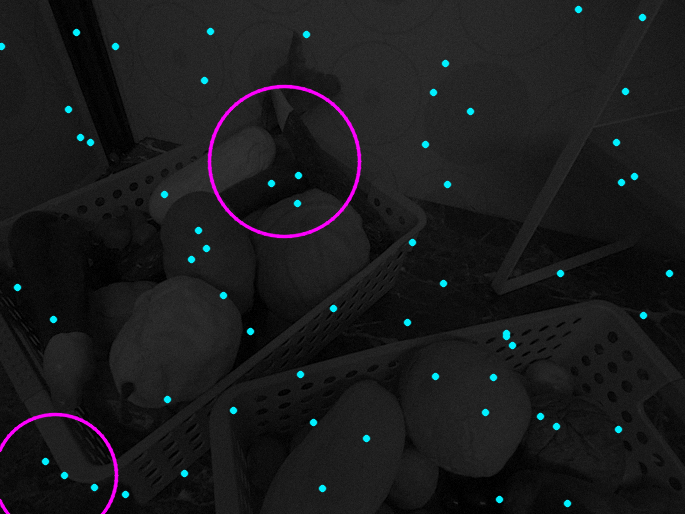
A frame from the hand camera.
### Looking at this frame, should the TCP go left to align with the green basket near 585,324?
no

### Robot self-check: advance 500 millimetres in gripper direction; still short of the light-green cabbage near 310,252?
no

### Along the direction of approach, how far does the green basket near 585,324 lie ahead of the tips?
193 millimetres ahead.

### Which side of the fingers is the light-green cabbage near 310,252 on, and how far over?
Probably 9 millimetres to the left.

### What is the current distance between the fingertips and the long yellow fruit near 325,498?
About 113 millimetres straight-line.

